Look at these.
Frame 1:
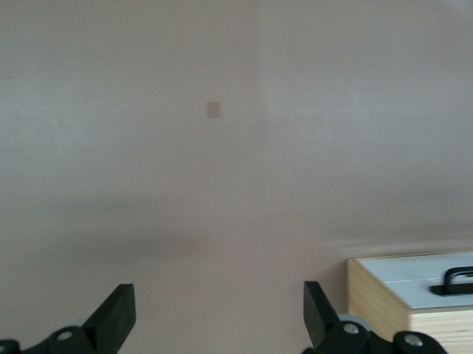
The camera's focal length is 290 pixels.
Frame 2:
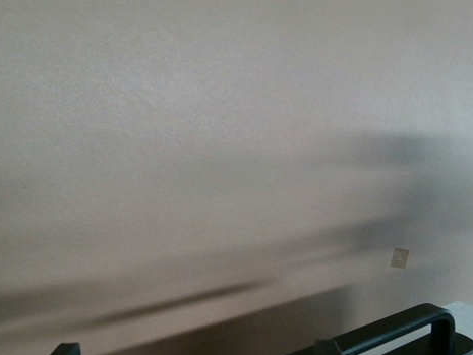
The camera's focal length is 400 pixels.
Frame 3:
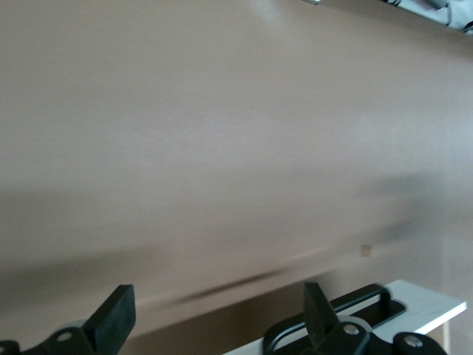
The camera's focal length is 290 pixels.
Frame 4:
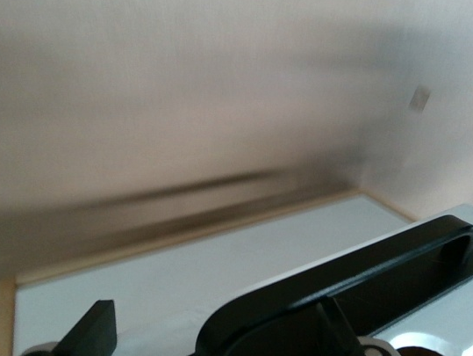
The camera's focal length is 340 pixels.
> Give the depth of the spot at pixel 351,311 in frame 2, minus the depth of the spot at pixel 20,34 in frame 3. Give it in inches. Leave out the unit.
6.8
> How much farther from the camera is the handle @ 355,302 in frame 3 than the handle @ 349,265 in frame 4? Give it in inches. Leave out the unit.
7.3
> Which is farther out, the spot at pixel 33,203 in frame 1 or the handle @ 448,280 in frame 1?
spot at pixel 33,203 in frame 1
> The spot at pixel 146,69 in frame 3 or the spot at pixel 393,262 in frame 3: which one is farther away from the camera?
spot at pixel 393,262 in frame 3
